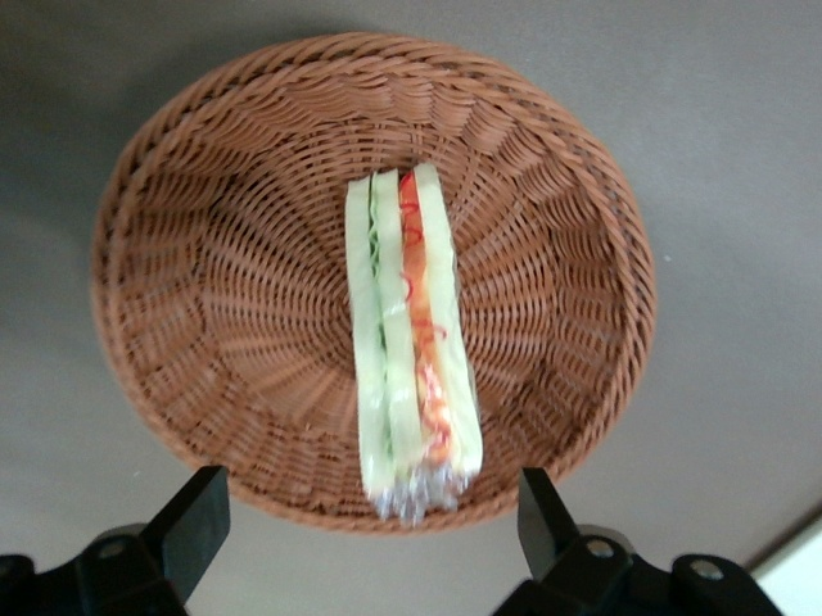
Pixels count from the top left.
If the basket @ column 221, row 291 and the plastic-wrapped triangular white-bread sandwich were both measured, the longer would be the basket.
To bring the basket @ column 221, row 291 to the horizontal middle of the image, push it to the right.
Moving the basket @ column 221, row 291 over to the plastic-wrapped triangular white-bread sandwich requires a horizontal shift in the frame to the right.
